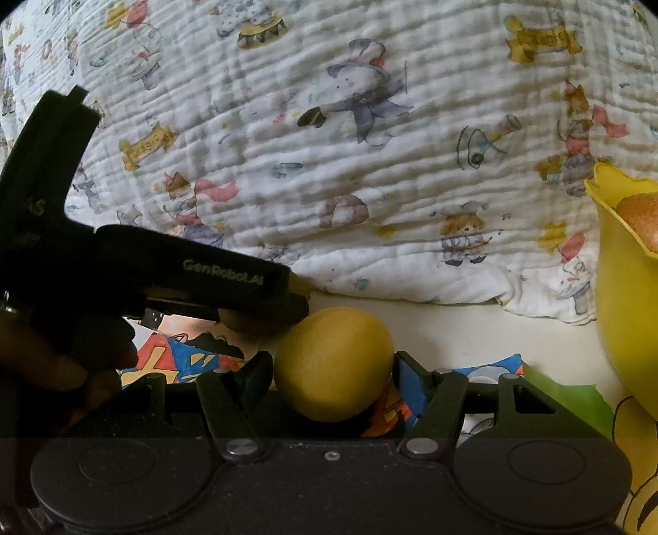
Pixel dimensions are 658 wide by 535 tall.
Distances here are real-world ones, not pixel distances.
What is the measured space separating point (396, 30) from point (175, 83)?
164mm

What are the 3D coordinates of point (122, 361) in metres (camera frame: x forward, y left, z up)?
(0.114, 0.097, -0.036)

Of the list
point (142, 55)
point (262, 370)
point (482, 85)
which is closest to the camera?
point (262, 370)

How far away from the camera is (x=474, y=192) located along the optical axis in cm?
18.4

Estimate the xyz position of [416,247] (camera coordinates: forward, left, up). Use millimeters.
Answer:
(224, -63, 28)

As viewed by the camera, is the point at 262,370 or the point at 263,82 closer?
the point at 262,370

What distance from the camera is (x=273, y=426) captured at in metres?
0.144

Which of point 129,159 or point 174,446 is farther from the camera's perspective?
point 129,159

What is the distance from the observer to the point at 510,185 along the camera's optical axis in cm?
17.3

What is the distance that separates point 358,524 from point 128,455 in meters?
0.046

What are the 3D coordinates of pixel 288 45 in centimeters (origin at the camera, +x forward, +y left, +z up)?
(15.0, 2.8, 15.1)

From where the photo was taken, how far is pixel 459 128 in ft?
0.523

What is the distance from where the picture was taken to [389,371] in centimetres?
12.6

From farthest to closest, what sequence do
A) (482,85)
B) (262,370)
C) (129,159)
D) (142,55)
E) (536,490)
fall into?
(129,159)
(142,55)
(482,85)
(262,370)
(536,490)

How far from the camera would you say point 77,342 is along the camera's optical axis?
0.270 feet

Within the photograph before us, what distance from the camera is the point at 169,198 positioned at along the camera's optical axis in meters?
0.231

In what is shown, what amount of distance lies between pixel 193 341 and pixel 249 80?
0.646ft

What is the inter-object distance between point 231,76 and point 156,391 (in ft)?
0.652

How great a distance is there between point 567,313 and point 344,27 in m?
0.237

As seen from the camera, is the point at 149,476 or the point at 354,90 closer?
the point at 149,476

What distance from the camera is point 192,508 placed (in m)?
0.036

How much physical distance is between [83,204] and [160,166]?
15.9 centimetres

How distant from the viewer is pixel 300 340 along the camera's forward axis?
0.124 m
